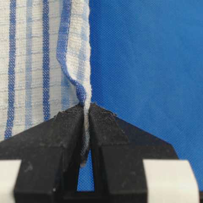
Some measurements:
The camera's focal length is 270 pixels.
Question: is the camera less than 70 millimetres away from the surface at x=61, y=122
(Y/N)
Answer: N.

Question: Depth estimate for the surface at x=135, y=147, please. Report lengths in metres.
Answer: Around 0.089 metres.

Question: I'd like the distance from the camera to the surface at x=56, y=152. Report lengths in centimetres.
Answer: It's about 8.4 centimetres away.

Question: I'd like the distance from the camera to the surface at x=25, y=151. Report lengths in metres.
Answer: Depth: 0.086 metres.

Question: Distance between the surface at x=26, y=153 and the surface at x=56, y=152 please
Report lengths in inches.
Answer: That's roughly 0.4 inches.

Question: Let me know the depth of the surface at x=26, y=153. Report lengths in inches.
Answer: Its depth is about 3.3 inches.

